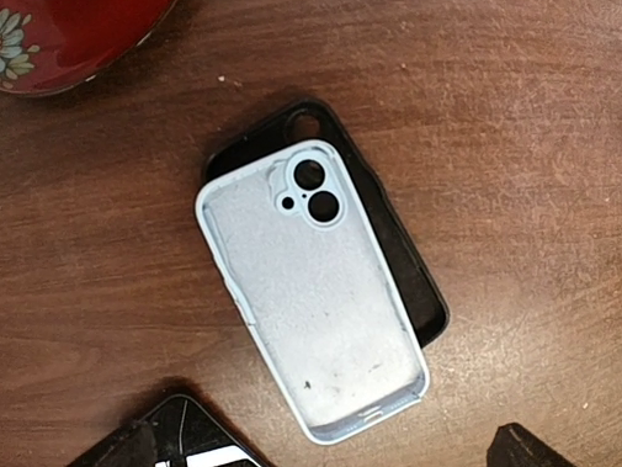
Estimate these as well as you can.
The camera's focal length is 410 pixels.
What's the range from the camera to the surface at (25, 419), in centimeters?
That's 21 centimetres.
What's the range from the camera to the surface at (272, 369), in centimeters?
That's 20 centimetres.
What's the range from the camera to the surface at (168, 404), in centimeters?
That's 22 centimetres.
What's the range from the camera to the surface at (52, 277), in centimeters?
That's 21 centimetres.
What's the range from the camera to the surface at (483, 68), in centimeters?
That's 22 centimetres.
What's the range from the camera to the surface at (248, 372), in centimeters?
That's 22 centimetres.
